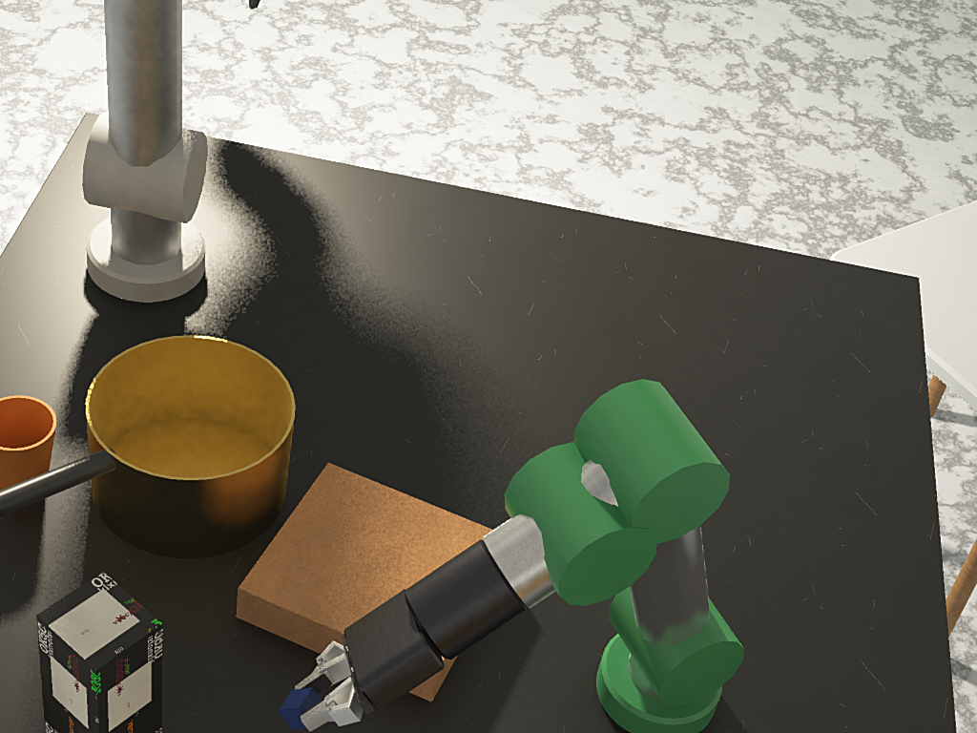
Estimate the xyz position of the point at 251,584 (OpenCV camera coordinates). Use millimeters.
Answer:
(-221, 203, 1537)

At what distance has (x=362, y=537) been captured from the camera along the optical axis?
1.60 metres

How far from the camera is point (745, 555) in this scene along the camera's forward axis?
1709 millimetres

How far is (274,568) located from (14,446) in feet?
1.02

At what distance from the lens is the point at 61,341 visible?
180.4cm

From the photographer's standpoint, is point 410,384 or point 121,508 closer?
point 121,508

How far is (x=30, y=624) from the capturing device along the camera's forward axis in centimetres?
152.4

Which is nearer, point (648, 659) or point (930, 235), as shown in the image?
point (648, 659)

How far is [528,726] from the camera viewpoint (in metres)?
1.52

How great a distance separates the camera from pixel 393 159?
316.2cm

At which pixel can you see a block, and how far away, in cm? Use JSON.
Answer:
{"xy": [298, 706], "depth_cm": 129.7}

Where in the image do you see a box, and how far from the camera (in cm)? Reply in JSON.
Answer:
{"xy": [349, 560], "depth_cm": 157.5}

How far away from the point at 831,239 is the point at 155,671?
82.96 inches

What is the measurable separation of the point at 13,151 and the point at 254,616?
1.73 m

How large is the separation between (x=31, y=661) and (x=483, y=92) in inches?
82.51

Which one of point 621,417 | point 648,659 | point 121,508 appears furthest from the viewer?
point 121,508

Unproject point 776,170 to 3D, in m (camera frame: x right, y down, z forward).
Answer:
(0.577, -0.394, 3.314)

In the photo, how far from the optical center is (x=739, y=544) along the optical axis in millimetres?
1720

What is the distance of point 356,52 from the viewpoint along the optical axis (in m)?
3.42
